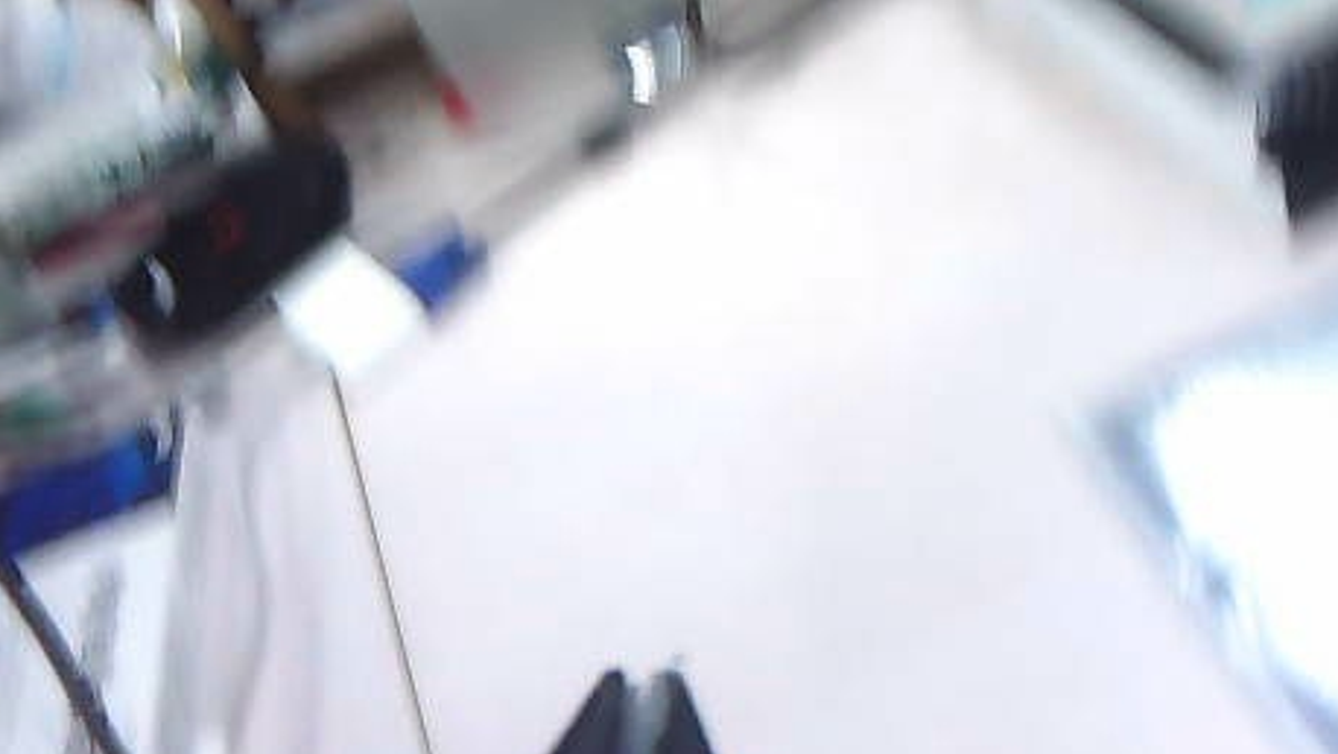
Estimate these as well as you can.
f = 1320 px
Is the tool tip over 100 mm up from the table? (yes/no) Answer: Yes
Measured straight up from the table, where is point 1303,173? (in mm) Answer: 23 mm
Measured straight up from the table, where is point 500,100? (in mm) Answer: 17 mm
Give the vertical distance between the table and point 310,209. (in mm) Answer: 26 mm
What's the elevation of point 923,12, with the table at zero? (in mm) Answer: 0 mm
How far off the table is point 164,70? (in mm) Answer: 67 mm
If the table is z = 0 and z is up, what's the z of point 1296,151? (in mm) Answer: 30 mm
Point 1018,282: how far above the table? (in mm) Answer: 0 mm
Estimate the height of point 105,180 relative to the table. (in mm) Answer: 59 mm
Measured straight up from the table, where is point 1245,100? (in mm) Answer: 46 mm
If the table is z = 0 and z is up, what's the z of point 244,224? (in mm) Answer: 34 mm
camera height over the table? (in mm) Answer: 352 mm
